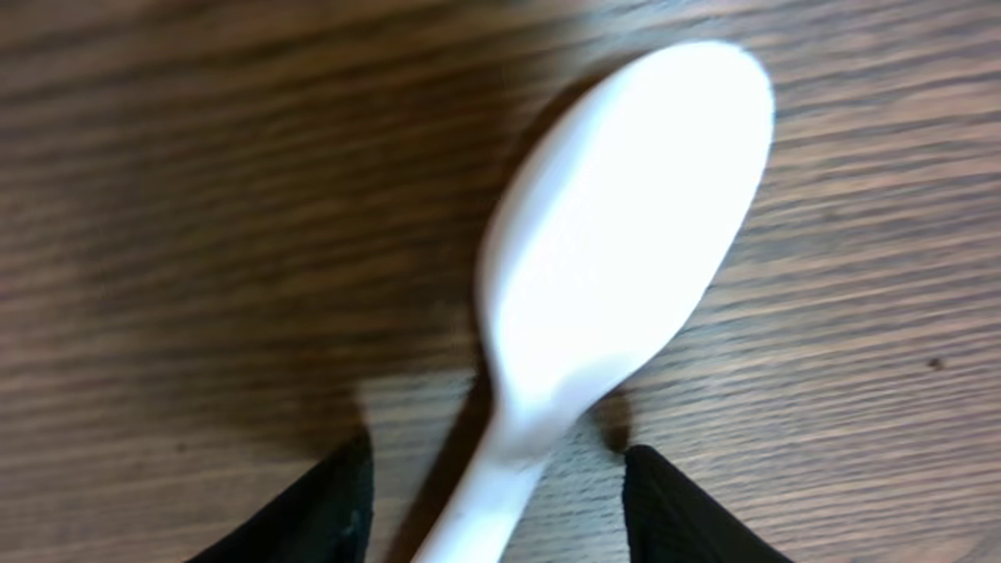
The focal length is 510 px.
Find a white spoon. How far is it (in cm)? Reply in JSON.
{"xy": [623, 208], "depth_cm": 6.9}
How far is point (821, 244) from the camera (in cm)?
8.1
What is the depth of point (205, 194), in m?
0.072
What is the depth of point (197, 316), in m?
0.081
